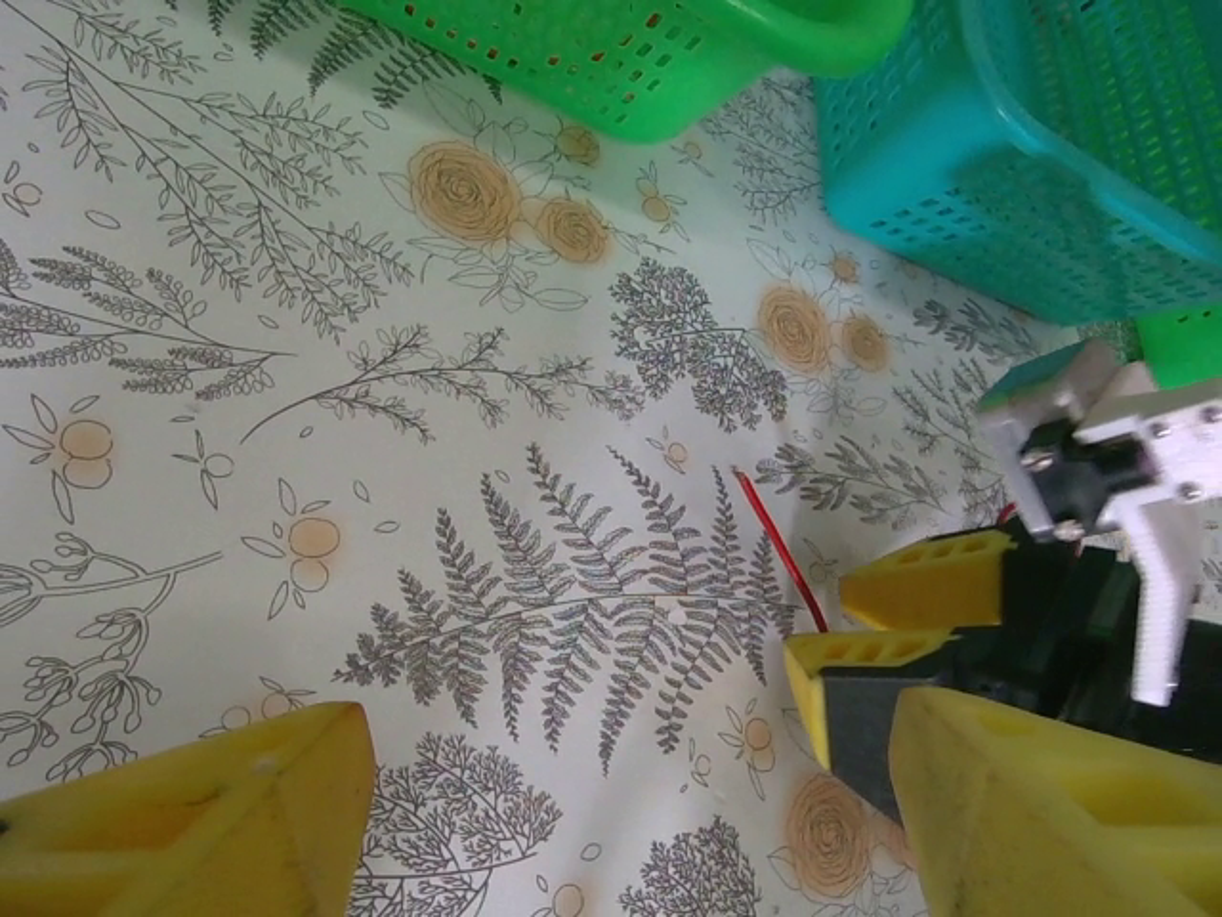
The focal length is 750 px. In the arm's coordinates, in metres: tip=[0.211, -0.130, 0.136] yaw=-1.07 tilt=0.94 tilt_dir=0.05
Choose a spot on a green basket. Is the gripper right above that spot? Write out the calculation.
Green basket: at (631, 67)
Spot straight below the gripper: (389, 739)
Gap right in the picture ≈ 0.046 m
Gap up in the picture ≈ 0.209 m
Picture right, in the arm's axes = (cos(yaw), sin(yaw)) = (cos(-1.07), sin(-1.07)) = (0.480, -0.877)
Picture up, in the arm's axes = (-sin(yaw), cos(yaw)) = (0.877, 0.480)
Move = gap right * picture right + gap up * picture up = 0.046 * (0.480, -0.877) + 0.209 * (0.877, 0.480) = (0.205, 0.060) m
Goal = tip + move = (0.211, -0.130) + (0.205, 0.060) = (0.416, -0.070) m
Distance to move = sqrt(0.205^2 + 0.060^2) = 0.214 m
Lined up (within 0.02 m)? 0.214 >= 0.02, so no
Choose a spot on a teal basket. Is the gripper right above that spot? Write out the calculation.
Teal basket: at (1028, 151)
Spot straight below the gripper: (389, 739)
Gap right in the picture ≈ 0.170 m
Gap up in the picture ≈ 0.185 m
Picture right, in the arm's axes = (cos(yaw), sin(yaw)) = (cos(-1.07), sin(-1.07)) = (0.480, -0.877)
Picture up, in the arm's axes = (-sin(yaw), cos(yaw)) = (0.877, 0.480)
Move = gap right * picture right + gap up * picture up = 0.170 * (0.480, -0.877) + 0.185 * (0.877, 0.480) = (0.244, -0.060) m
Goal = tip + move = (0.211, -0.130) + (0.244, -0.060) = (0.455, -0.190) m
Distance to move = sqrt(0.244^2 + (-0.060)^2) = 0.251 m
Lined up (within 0.02 m)? 0.251 >= 0.02, so no
